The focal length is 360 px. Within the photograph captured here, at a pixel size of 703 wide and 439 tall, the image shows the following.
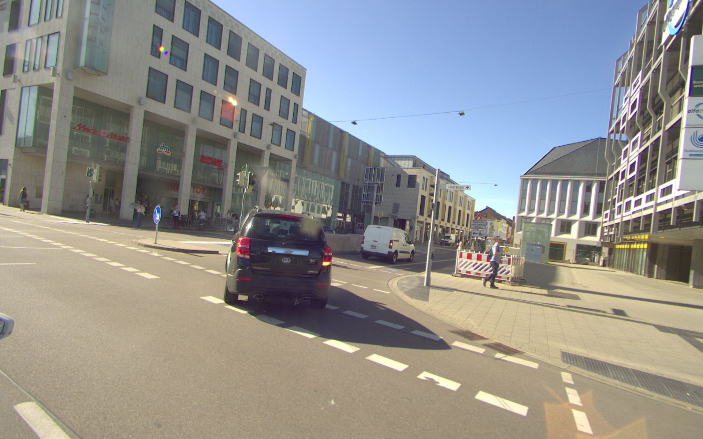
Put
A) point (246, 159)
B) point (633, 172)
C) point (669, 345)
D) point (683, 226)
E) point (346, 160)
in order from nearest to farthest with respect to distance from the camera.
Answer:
point (669, 345) → point (683, 226) → point (633, 172) → point (246, 159) → point (346, 160)

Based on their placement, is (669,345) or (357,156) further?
(357,156)

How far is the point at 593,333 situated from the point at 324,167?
54.4 meters

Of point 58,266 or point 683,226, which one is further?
point 683,226

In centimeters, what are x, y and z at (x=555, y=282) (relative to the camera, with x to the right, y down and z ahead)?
(1032, 261, 1845)

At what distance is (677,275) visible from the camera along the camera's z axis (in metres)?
29.7

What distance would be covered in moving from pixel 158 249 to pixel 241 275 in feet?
26.6

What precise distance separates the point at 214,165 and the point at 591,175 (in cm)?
5542

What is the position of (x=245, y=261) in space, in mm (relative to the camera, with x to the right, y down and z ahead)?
(-1631, 471, 5467)

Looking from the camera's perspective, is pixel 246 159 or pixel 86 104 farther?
pixel 246 159

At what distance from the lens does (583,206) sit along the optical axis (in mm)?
56829

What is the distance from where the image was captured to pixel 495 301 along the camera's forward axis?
10.0 metres

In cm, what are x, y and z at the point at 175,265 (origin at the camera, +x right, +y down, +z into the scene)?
(-466, 92, 947)

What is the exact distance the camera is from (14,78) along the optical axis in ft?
91.8

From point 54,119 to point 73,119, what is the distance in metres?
3.94

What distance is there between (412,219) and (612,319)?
203 feet

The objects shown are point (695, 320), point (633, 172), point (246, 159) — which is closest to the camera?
point (695, 320)

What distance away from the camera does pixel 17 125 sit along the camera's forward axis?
92.6 ft

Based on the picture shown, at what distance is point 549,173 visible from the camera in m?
59.7

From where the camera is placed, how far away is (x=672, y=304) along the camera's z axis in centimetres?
1316

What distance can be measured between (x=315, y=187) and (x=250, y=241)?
53.0 m

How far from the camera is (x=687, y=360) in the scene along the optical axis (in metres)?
6.17

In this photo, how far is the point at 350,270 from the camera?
1346cm
